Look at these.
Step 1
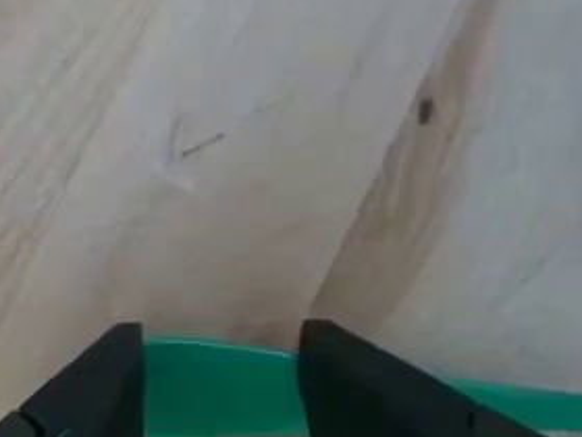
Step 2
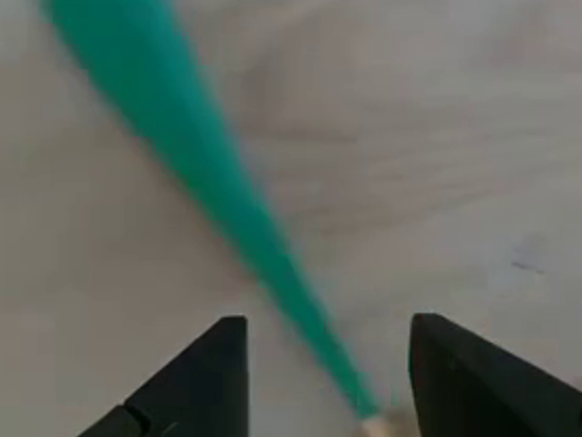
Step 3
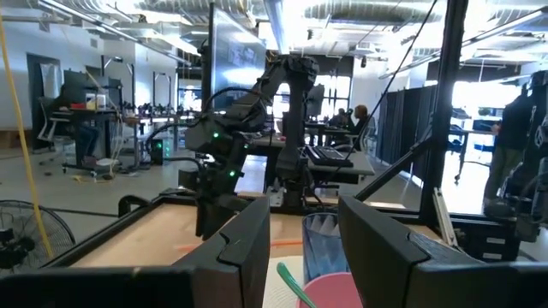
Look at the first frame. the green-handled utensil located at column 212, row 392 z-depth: 100 millimeters
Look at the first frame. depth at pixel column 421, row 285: 102 millimeters
